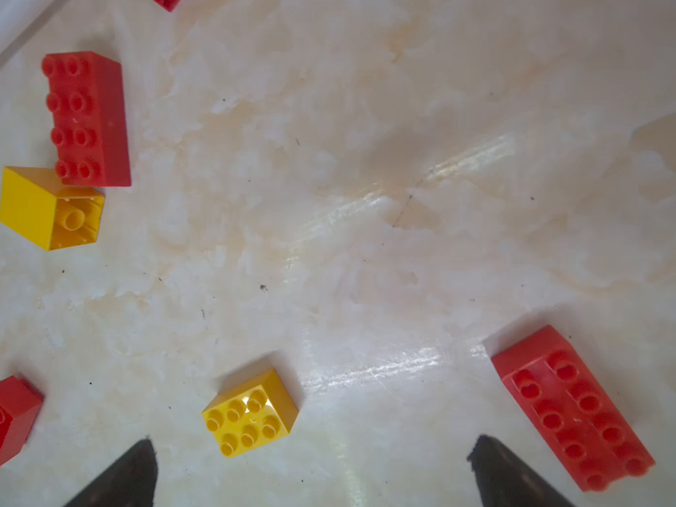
**Question:** To protect a centred gripper from the red block at (559, 394), on which side should a bumper pad go, right or left?
**Answer:** right

**Question:** If columns are counted from the image's right edge, is the yellow brick at (249, 416)'s column number minus the red block at (559, 394)'s negative or positive?
**Answer:** positive

